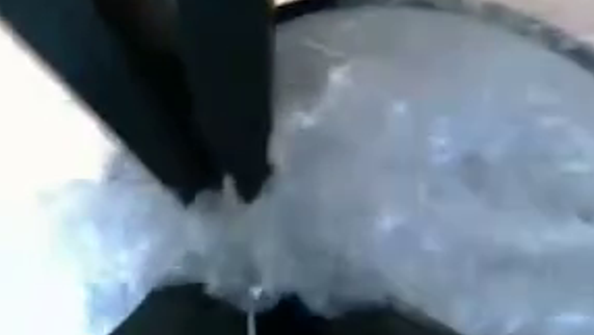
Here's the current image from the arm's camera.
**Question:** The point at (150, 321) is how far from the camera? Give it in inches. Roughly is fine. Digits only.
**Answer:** 3

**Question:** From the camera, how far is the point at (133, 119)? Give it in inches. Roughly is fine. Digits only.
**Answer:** 3

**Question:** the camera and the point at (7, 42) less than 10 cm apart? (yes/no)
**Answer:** no

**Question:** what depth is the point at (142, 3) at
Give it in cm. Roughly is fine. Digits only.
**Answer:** 7

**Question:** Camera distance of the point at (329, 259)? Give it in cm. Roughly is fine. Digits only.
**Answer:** 8

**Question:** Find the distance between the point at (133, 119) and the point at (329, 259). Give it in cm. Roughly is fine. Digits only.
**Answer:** 3

